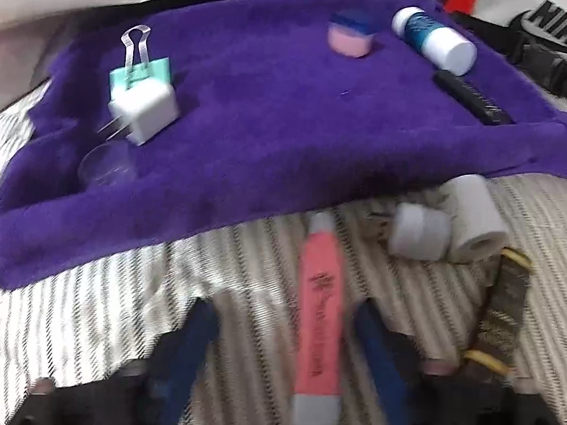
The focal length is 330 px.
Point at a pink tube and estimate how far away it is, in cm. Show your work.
Location: (319, 326)
Endpoints: (298, 322), (344, 324)
Size in pixels = sqrt((344 - 298)^2 + (324 - 322)^2) = 46 px
Real size ≈ 1.7 cm
Depth = focal length * real size / size in pixels = 330 * 1.7 / 46 = 12.2 cm
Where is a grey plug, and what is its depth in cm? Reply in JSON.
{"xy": [419, 232], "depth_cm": 12.1}
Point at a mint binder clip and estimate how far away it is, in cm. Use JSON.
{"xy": [139, 70], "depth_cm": 18.9}
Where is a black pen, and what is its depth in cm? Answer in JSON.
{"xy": [474, 96], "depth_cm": 19.0}
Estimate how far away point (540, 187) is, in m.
0.162
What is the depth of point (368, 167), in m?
0.126
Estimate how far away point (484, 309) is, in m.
0.117
